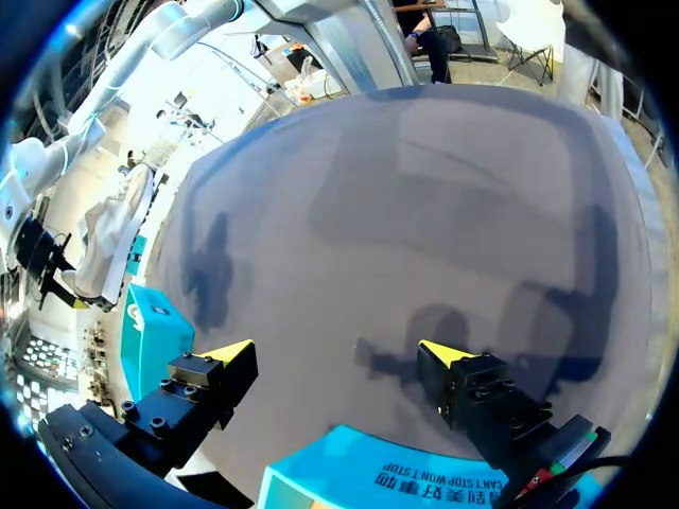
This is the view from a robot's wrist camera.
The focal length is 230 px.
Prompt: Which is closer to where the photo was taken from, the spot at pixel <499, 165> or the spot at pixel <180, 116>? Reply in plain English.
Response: Of the two, the spot at pixel <499, 165> and the spot at pixel <180, 116>, the one nearest the camera is the spot at pixel <499, 165>.

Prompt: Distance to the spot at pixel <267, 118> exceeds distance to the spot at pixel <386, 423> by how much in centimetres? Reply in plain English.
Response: Relative to the spot at pixel <386, 423>, the spot at pixel <267, 118> is further back by 208.5 cm.

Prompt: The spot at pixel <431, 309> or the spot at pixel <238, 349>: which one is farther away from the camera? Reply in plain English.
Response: As for the spot at pixel <431, 309> and the spot at pixel <238, 349>, the farther away is the spot at pixel <431, 309>.

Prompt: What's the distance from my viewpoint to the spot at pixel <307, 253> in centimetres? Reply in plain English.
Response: Seen from the camera, the spot at pixel <307, 253> lies at a depth of 35.1 cm.

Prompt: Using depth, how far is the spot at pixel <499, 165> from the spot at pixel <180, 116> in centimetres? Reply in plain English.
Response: The spot at pixel <180, 116> lies at a distance from the spot at pixel <499, 165> of about 422.4 cm.

